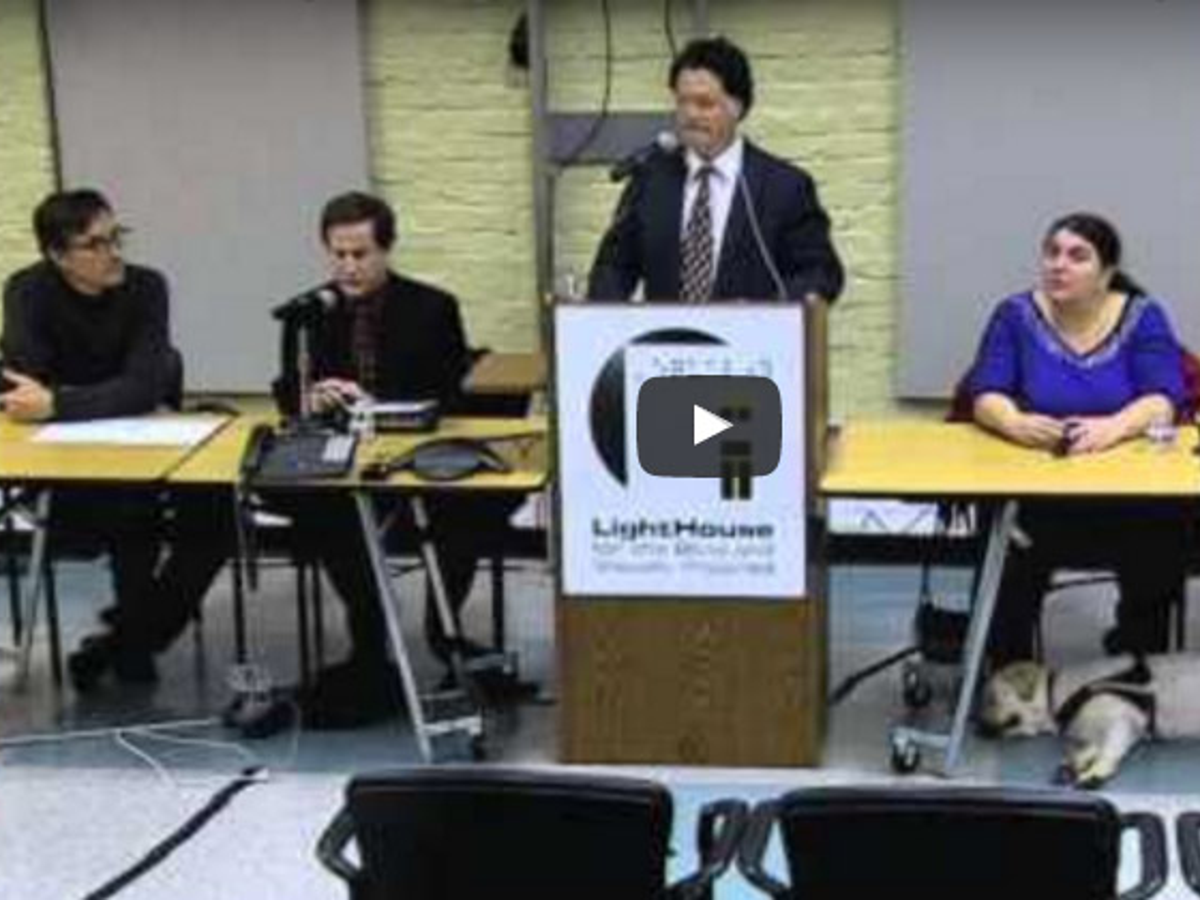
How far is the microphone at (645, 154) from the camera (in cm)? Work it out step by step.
Edge pixels: (609, 177), (676, 135)
Physical size across the line of sight: about 16.9 cm
Size in pixels = sqrt((676 - 609)^2 + (177 - 135)^2) = 79 px
Focal length: about 1960 px
Depth = focal length * physical size / size in pixels = 1960 * 16.9 / 79 = 419.3 cm
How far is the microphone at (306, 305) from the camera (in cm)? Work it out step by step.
Edge pixels: (274, 319), (338, 290)
Physical size across the line of sight: about 15.3 cm
Size in pixels = sqrt((338 - 274)^2 + (319 - 290)^2) = 70 px
Depth = focal length * physical size / size in pixels = 1960 * 15.3 / 70 = 428.4 cm
